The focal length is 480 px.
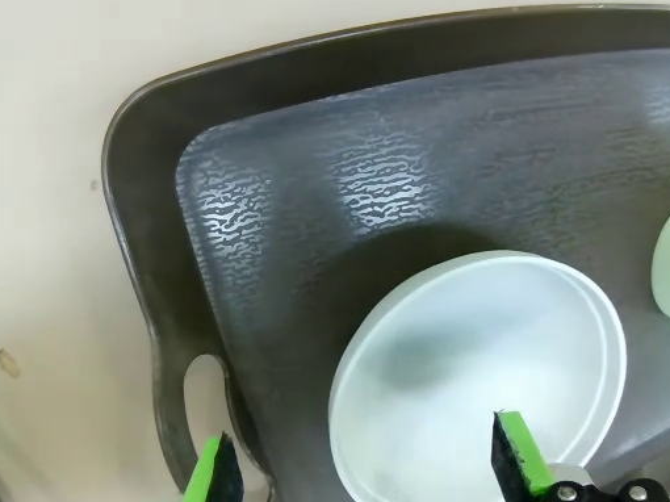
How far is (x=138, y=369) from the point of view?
19.3cm

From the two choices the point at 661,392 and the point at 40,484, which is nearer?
the point at 40,484

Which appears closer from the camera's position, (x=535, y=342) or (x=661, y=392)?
(x=535, y=342)

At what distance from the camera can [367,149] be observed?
7.17 inches

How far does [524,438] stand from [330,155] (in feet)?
0.399

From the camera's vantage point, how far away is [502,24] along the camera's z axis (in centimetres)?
15.6

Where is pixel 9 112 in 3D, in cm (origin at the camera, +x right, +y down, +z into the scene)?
(-13.7, -5.8, 16.2)

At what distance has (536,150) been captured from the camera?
0.190 metres

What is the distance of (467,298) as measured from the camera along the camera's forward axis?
183 mm

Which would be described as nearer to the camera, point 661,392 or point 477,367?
point 477,367

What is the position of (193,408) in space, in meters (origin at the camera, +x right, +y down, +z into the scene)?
(-0.055, 0.061, 0.174)

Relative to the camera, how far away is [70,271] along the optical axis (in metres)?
0.180

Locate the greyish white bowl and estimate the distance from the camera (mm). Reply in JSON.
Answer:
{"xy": [476, 389], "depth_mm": 196}

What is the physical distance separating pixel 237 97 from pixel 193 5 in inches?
1.83

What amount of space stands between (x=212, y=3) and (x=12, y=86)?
0.091 m

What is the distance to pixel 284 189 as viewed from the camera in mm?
182

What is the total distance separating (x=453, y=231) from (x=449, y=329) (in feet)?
0.131

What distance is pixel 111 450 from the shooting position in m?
0.200
